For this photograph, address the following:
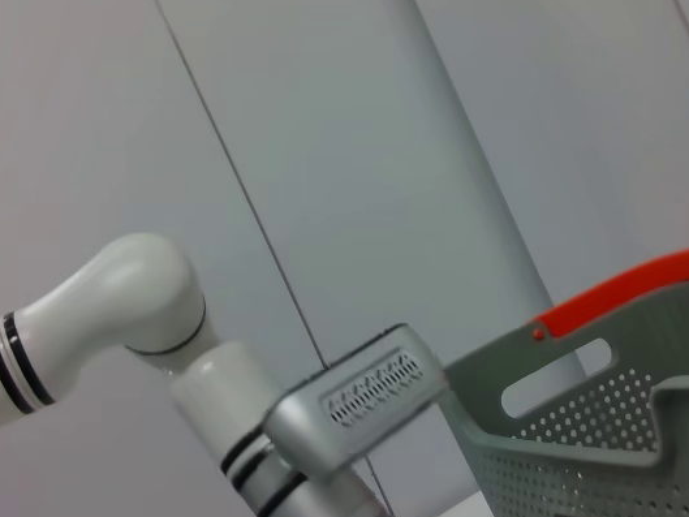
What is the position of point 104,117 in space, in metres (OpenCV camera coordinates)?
(-0.255, -0.150, 0.852)

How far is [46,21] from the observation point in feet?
2.774

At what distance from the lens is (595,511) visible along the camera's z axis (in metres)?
0.416

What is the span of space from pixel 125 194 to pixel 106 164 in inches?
1.46

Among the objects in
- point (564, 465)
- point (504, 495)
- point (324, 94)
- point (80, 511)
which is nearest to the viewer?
point (564, 465)

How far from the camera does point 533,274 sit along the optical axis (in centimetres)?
97.4

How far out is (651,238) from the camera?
76.2 cm

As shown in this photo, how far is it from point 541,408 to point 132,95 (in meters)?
0.539

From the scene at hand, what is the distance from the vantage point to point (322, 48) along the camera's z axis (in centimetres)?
92.9

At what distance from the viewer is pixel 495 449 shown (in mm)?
487

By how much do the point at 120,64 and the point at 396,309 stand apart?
0.408 m

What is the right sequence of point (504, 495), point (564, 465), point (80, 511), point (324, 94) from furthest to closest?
1. point (324, 94)
2. point (80, 511)
3. point (504, 495)
4. point (564, 465)

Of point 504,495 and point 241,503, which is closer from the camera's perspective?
point 504,495

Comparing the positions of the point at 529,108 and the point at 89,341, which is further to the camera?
the point at 529,108

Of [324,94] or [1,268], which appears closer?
[1,268]

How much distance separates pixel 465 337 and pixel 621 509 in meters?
0.550

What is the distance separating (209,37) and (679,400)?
71.1 centimetres

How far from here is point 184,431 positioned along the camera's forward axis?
2.746 ft

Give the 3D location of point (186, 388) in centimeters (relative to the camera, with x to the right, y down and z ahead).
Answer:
(-9.4, 7.8, 47.1)

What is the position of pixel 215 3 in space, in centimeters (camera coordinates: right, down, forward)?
(-14.5, -28.7, 89.9)

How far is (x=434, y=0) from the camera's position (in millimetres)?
924

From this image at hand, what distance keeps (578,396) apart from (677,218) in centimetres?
20.2

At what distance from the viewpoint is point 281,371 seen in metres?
0.875
